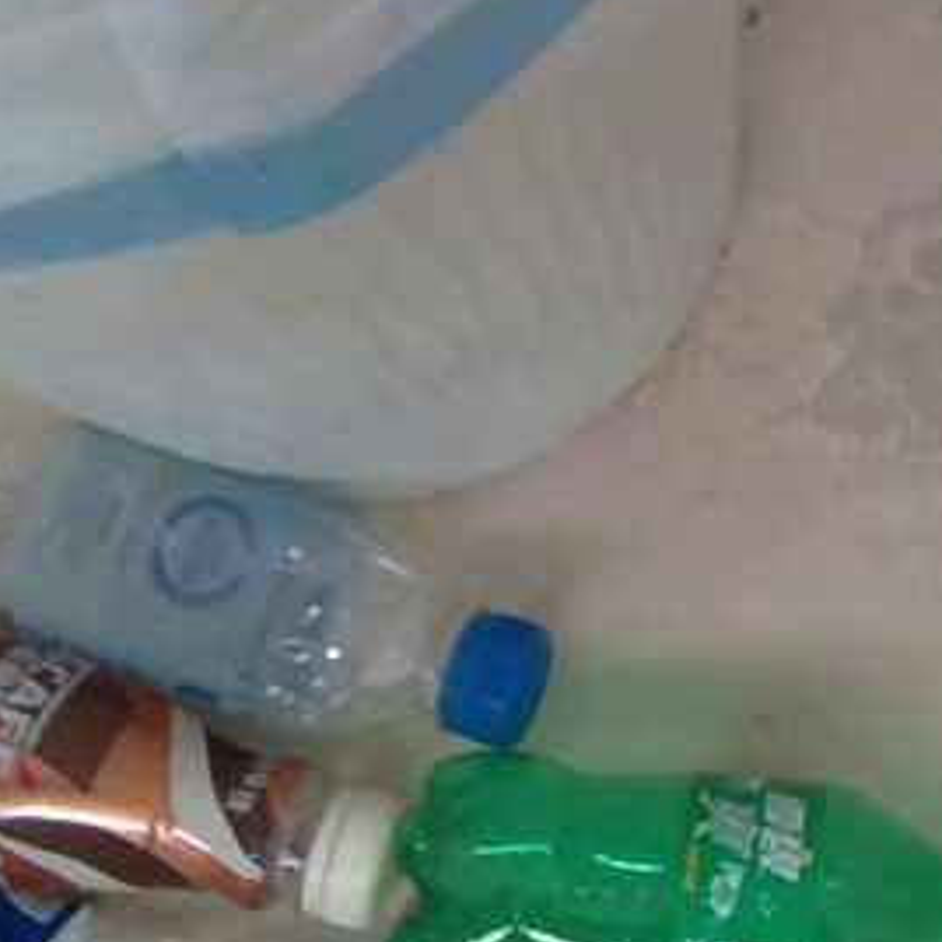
Reading the photo row by row from the top, which of the blue cap at [499, 663] or the blue label at [8, 933] would you reach first? the blue cap
If someone at the camera is told to take the leftmost of the two, which do they pick, the blue cap at [499, 663] or the blue label at [8, 933]? the blue label
If someone said the blue label at [8, 933] is to the right of the blue cap at [499, 663] in this photo, would they be right? no
